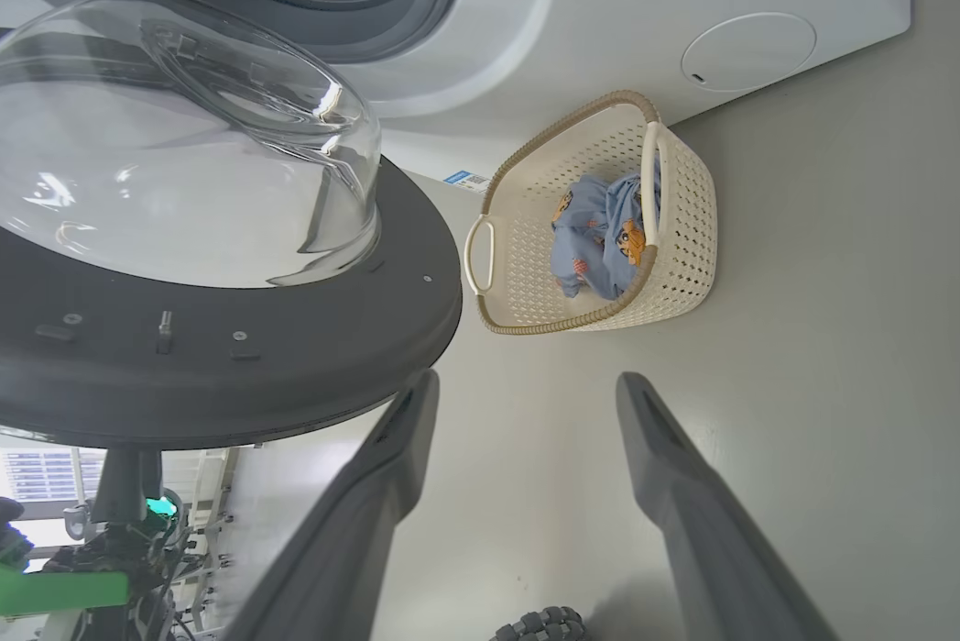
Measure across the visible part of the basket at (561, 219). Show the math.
Physical size: about 30.4 cm
Endpoints: (466, 237), (714, 192)
Size in the image = sqrt((714 - 466)^2 + (237 - 192)^2) = 252 px
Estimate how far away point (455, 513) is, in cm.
83.3
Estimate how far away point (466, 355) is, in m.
0.876
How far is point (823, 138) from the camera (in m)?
0.401
